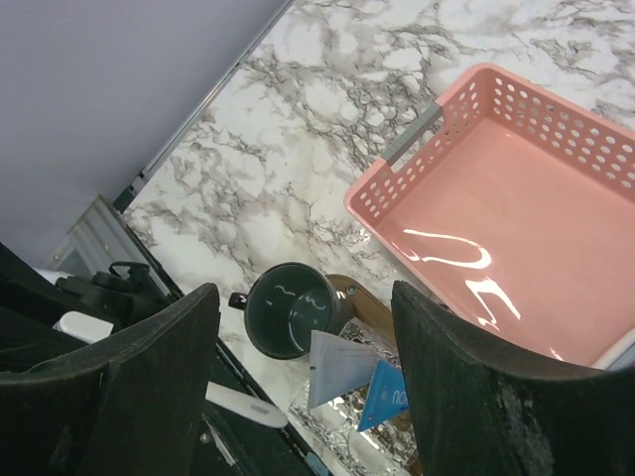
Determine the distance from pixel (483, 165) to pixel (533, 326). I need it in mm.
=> 185 mm
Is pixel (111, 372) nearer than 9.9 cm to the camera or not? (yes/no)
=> Yes
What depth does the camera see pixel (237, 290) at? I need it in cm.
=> 52.4 cm
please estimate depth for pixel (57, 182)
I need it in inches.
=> 25.5 in
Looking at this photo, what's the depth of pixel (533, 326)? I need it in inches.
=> 14.7 in
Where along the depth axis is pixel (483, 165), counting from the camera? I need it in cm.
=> 44.4 cm
